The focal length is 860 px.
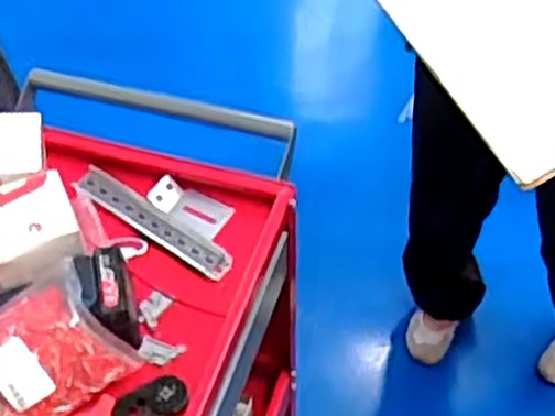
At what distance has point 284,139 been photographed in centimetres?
105.9

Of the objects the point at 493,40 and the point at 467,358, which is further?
the point at 467,358

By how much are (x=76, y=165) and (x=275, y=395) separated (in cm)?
45.9

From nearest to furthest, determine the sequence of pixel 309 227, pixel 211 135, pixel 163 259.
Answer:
1. pixel 163 259
2. pixel 211 135
3. pixel 309 227

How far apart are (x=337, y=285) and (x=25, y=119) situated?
3.594 ft

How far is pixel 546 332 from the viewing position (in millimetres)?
1781

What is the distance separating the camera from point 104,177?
1001 mm

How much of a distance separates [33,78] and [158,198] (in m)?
0.27

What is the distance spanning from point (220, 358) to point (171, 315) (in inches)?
2.87

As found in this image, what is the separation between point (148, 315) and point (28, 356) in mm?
132

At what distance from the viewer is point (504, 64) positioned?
39.49 inches

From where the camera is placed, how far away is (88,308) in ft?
2.73

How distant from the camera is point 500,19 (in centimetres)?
102.9

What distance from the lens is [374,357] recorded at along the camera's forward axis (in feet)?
6.29

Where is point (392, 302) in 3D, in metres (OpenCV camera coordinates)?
(0.263, 0.215, 1.943)

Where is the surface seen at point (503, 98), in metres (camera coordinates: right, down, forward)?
(0.261, -0.126, 0.987)

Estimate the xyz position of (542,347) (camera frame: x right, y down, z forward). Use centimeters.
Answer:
(56.3, 29.6, 177.9)

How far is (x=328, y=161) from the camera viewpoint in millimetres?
2128

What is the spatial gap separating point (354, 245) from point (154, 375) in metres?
1.20

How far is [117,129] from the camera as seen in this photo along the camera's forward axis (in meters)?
1.12

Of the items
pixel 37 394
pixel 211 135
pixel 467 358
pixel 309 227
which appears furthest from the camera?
pixel 309 227

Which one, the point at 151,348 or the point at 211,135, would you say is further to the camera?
the point at 211,135

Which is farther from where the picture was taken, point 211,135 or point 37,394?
point 211,135
